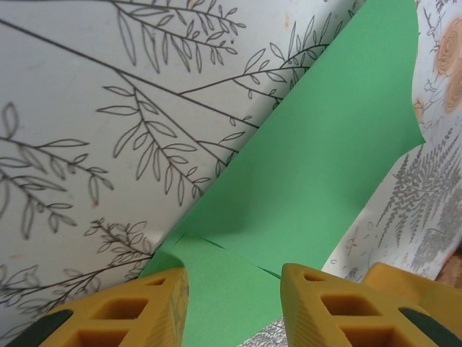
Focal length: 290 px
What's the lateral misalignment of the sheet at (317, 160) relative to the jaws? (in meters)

0.033 m right.

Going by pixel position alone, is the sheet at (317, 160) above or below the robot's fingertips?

Above.

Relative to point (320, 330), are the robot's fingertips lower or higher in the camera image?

Higher.

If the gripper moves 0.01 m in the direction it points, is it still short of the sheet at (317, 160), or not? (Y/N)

Y.

